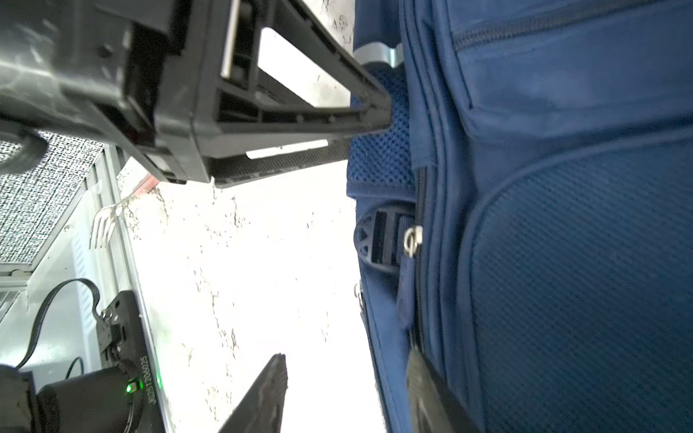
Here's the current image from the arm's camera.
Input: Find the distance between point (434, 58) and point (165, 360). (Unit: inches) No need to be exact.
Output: About 13 inches.
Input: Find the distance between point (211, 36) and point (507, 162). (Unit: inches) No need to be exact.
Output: About 5 inches.
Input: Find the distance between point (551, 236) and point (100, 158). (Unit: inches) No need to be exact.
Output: About 22 inches.
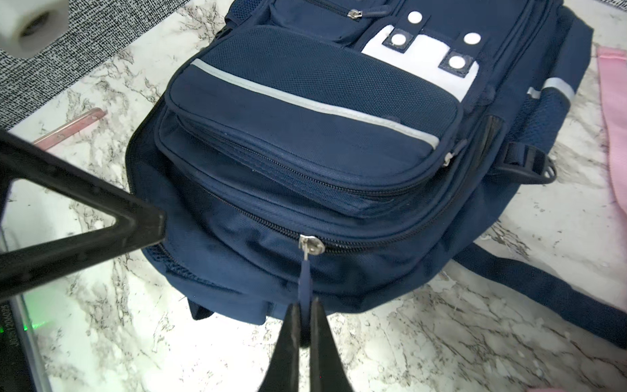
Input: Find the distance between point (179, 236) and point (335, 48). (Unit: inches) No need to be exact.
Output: About 7 inches.
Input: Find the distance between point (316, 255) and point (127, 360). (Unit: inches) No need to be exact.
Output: About 8 inches.
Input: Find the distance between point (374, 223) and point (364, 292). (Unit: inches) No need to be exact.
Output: About 2 inches.
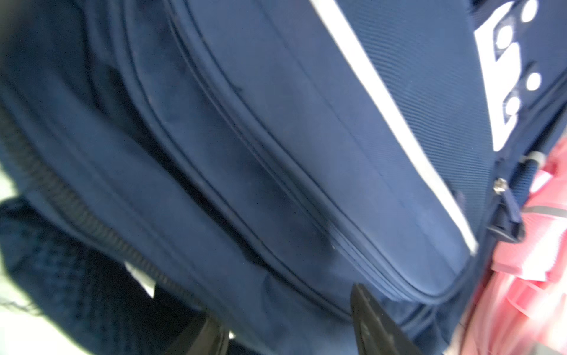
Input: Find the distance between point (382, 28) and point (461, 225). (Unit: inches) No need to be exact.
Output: About 5 inches.
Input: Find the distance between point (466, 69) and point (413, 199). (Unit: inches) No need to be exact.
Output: About 3 inches.
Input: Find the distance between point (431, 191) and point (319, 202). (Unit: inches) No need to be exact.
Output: About 3 inches.
